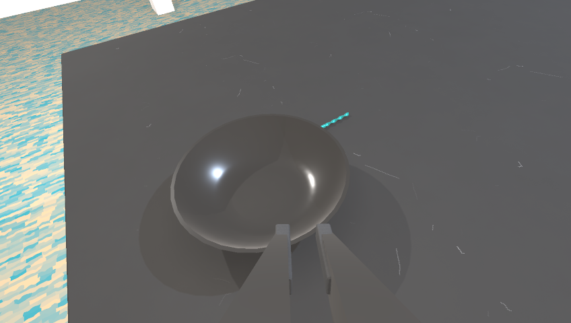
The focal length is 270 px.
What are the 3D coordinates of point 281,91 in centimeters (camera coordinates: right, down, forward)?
(-0.6, -9.9, 38.0)

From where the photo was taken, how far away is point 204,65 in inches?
17.75

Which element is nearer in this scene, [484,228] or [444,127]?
[484,228]

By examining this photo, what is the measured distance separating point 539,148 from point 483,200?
102 millimetres

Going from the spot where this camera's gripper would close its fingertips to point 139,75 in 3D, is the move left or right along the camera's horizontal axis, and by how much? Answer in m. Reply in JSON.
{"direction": "left", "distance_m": 0.250}

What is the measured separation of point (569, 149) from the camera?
0.27 metres

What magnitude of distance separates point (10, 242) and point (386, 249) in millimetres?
1447

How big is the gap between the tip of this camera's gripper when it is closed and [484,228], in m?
0.18

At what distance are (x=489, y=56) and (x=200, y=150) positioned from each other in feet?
1.42

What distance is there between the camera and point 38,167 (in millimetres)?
1335

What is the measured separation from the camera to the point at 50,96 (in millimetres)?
1803

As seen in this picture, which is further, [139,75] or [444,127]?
[139,75]

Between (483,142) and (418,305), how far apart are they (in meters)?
0.19

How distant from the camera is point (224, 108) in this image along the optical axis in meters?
0.36

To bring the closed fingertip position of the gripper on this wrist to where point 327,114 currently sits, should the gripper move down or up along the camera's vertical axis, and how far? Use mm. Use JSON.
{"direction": "up", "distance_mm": 93}

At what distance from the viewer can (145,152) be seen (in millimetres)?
314

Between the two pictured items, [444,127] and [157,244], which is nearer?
[157,244]

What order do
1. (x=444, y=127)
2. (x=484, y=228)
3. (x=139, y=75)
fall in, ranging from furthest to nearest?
1. (x=139, y=75)
2. (x=444, y=127)
3. (x=484, y=228)

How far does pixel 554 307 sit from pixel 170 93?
0.46m

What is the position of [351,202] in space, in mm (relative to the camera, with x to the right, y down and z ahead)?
(60, 37, 246)

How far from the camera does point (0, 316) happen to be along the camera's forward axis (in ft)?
2.84

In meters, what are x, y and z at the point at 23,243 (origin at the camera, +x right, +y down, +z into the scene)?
(-1.017, 0.317, 1.044)

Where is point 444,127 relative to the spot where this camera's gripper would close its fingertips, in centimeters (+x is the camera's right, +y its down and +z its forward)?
(17.1, -7.3, 17.0)

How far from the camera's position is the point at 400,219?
230 millimetres

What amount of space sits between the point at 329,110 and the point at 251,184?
5.74 inches

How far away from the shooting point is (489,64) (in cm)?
38.3

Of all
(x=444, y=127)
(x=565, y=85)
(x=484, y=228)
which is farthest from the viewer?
(x=565, y=85)
